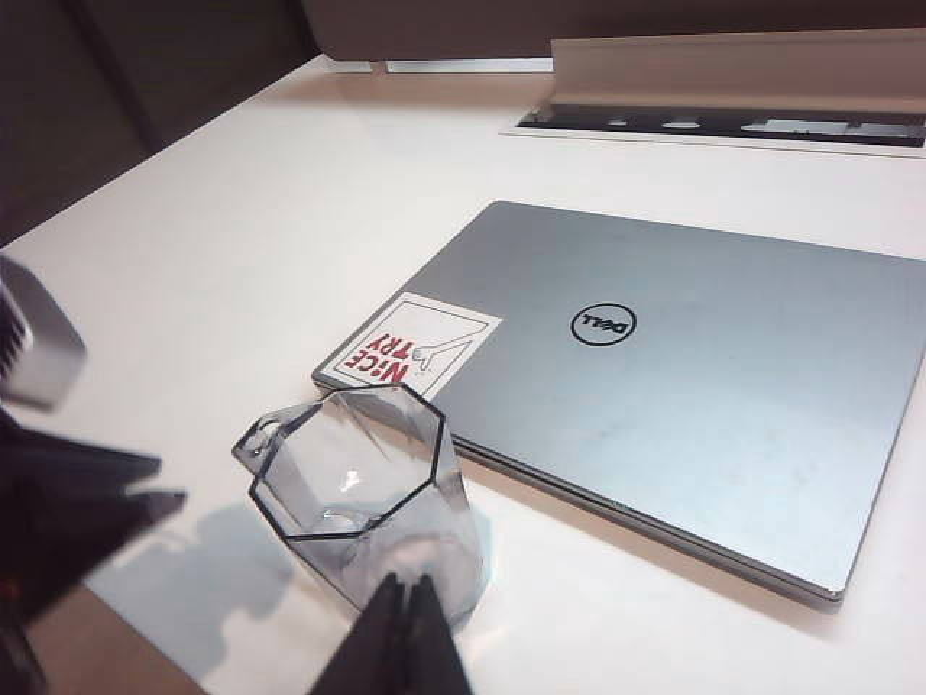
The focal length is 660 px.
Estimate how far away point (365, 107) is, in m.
0.87
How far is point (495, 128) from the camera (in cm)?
71.8
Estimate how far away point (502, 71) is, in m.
0.84
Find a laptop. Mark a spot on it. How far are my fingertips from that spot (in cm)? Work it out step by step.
Where the fingertips would meet: pixel (409, 601), depth: about 9.6 cm
Laptop: pixel (680, 377), depth: about 36.0 cm
Forward = object depth - fingertip depth = 36.0 - 9.6 = 26.4 cm
Right of the fingertips: about 12.3 cm
Down from the fingertips: about -2.0 cm
Straight-line distance = sqrt(forward^2 + right^2 + down^2) = sqrt(26.4^2 + 12.3^2 + (-2.0)^2) = 29.2 cm
